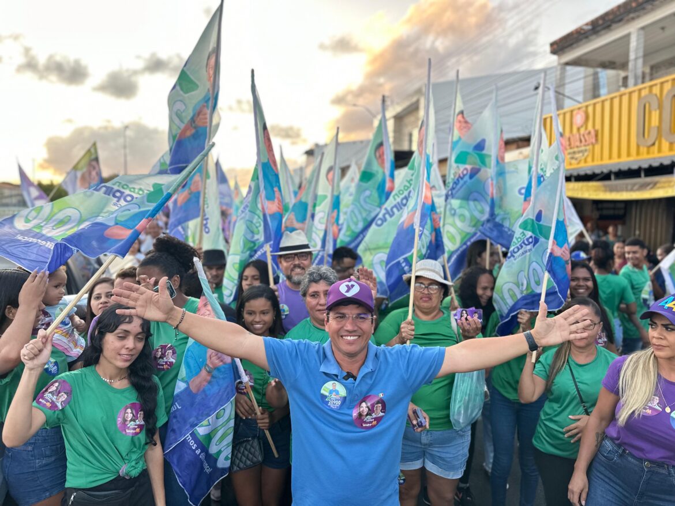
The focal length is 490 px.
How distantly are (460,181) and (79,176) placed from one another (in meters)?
7.81

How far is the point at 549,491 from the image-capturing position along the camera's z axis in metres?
3.04

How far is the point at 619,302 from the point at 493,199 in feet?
5.84

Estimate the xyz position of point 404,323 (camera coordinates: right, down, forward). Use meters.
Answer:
(0.44, 0.47, 3.23)

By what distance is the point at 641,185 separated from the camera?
12.5 m

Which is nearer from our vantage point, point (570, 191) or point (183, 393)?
point (183, 393)

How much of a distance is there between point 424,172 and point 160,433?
9.19 ft

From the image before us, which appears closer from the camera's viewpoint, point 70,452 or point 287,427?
point 70,452

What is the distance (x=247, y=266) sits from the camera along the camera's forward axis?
5137 millimetres

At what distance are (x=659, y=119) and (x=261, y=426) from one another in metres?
13.1

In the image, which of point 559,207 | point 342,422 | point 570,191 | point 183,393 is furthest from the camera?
point 570,191

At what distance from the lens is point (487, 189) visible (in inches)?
237

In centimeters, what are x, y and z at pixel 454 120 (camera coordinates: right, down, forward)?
(166, -188, 689)

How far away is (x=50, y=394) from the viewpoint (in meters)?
2.28

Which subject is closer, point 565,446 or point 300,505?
point 300,505

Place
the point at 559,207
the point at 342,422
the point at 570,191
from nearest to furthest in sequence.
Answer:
the point at 342,422
the point at 559,207
the point at 570,191

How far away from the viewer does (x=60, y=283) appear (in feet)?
9.99

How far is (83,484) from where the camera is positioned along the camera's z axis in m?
2.29

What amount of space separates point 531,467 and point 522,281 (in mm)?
1378

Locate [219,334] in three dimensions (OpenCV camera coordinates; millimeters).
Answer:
(-534, 369, 2201)

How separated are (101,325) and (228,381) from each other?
83cm

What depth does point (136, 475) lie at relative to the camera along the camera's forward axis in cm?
244

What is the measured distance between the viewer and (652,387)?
2447 millimetres
